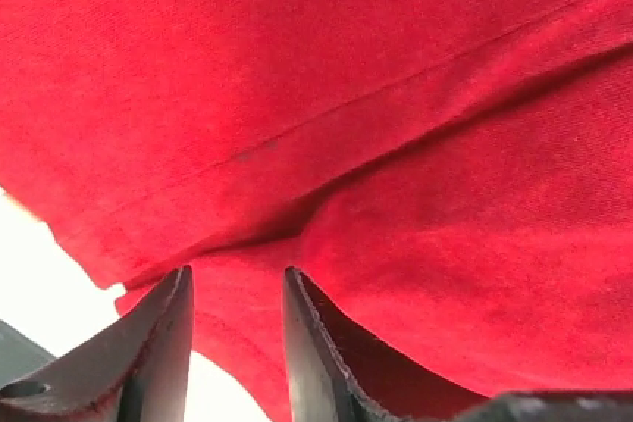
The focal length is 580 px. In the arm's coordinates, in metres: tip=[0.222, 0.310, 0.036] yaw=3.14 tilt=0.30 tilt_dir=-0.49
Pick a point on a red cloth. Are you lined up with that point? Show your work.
Red cloth: at (398, 71)
Where the gripper would land: (256, 227)
Offset right in the picture ≈ 0.030 m
Offset up in the picture ≈ 0.053 m
Picture right, in the arm's axes = (cos(yaw), sin(yaw)) = (cos(3.14), sin(3.14)) = (-1.000, 0.002)
Picture up, in the arm's axes = (-sin(yaw), cos(yaw)) = (-0.002, -1.000)
Move = offset right × picture right + offset up × picture up = 0.030 × (-1.000, 0.002) + 0.053 × (-0.002, -1.000) = (-0.030, -0.053) m
New position = tip + move = (0.222, 0.310) + (-0.030, -0.053) = (0.192, 0.257) m
Length of the move = √((-0.030)² + (-0.053)²) = 0.061 m
Lined up (within 0.02 m)? 0.061 ≥ 0.02, so no
